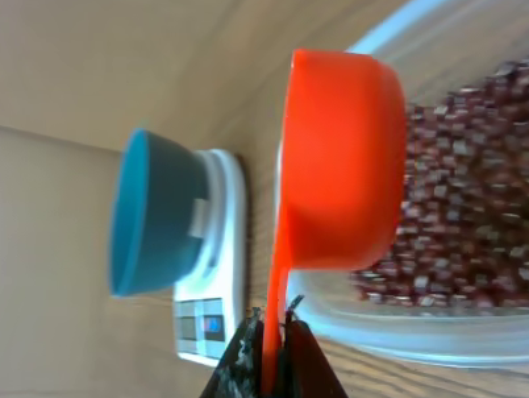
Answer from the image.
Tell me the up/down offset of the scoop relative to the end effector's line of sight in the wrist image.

up 48 millimetres

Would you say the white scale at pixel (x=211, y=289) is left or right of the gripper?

left

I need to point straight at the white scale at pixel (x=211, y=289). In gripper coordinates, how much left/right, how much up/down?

left 72 millimetres and down 190 millimetres

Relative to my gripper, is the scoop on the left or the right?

right

